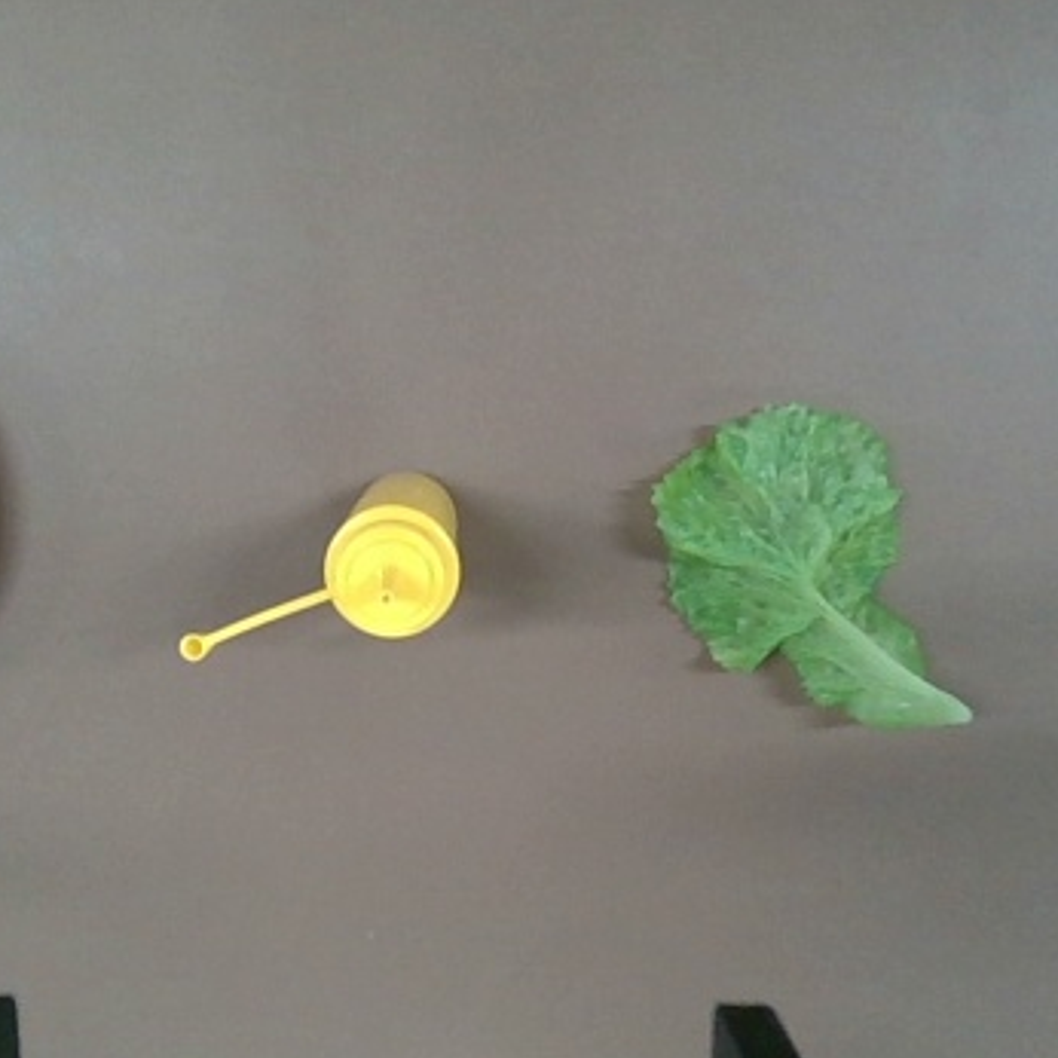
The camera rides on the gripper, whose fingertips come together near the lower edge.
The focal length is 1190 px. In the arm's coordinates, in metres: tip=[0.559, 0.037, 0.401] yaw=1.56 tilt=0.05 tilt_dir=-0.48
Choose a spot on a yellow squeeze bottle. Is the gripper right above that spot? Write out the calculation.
Yellow squeeze bottle: pixel (389, 558)
Going straight down, the gripper lands at: (442, 591)
Error right in the picture: about -0.013 m
Error up in the picture: about 0.035 m
Picture right, in the arm's axes = (cos(yaw), sin(yaw)) = (cos(1.56), sin(1.56)) = (0.011, 1.000)
Picture up, in the arm's axes = (-sin(yaw), cos(yaw)) = (-1.000, 0.011)
Move = error right * picture right + error up * picture up = -0.013 * (0.011, 1.000) + 0.035 * (-1.000, 0.011) = (-0.035, -0.013) m
Target = tip + move = (0.559, 0.037) + (-0.035, -0.013) = (0.524, 0.024) m
Length of the move = sqrt((-0.035)^2 + (-0.013)^2) = 0.037 m
Lined up (within 0.02 m)? 0.037 >= 0.02, so no
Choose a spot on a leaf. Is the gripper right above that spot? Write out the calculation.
Leaf: pixel (775, 518)
Going straight down, the gripper lands at: (442, 591)
Error right in the picture: about 0.153 m
Error up in the picture: about 0.035 m
Picture right, in the arm's axes = (cos(yaw), sin(yaw)) = (cos(1.56), sin(1.56)) = (0.011, 1.000)
Picture up, in the arm's axes = (-sin(yaw), cos(yaw)) = (-1.000, 0.011)
Move = error right * picture right + error up * picture up = 0.153 * (0.011, 1.000) + 0.035 * (-1.000, 0.011) = (-0.033, 0.153) m
Target = tip + move = (0.559, 0.037) + (-0.033, 0.153) = (0.526, 0.190) m
Length of the move = sqrt((-0.033)^2 + 0.153^2) = 0.157 m
Lined up (within 0.02 m)? 0.157 >= 0.02, so no
